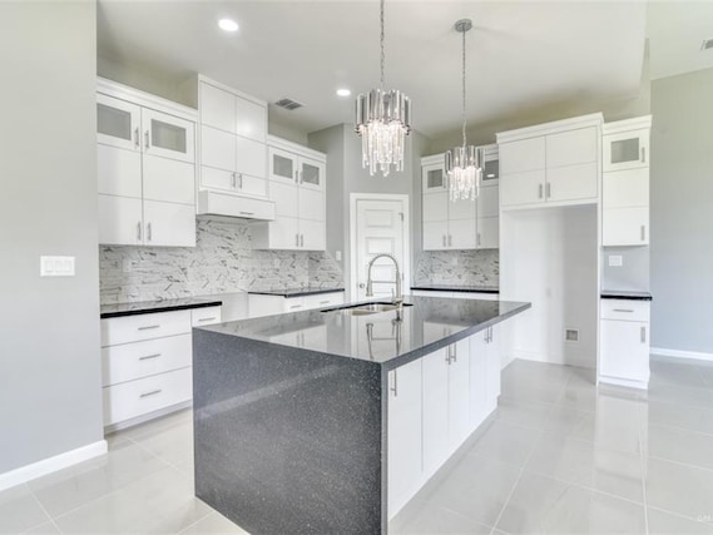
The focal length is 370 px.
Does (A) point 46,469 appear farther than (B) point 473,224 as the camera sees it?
No

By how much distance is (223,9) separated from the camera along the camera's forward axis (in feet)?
8.23

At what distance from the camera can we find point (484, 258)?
476cm

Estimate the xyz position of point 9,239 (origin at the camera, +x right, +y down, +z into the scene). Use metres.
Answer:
(-1.88, -0.15, 2.08)

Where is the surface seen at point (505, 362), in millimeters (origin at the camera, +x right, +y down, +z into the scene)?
(1708, 1087, 4187)

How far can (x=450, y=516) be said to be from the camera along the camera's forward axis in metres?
1.73

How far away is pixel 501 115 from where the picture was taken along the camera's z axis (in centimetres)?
434

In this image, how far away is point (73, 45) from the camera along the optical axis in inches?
91.5

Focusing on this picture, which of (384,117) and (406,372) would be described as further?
(384,117)

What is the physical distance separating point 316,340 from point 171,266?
2532 millimetres

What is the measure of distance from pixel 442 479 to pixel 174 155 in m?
3.13

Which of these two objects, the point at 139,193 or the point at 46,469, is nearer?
the point at 46,469

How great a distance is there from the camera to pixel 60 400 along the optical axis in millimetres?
2267

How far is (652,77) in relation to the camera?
4343 millimetres

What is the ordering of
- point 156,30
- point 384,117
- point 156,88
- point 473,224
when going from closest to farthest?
point 384,117 → point 156,30 → point 156,88 → point 473,224

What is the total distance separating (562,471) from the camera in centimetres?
206

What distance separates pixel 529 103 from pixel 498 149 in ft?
1.82

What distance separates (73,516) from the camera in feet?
5.95

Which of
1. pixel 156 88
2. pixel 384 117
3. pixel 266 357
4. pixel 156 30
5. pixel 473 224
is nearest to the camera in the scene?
pixel 266 357

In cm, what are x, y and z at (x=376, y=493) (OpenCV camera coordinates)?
(7, 75, 123)

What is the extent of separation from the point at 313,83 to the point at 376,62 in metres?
0.69

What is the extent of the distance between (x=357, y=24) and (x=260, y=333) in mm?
2265

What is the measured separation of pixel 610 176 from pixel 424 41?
2.26 metres
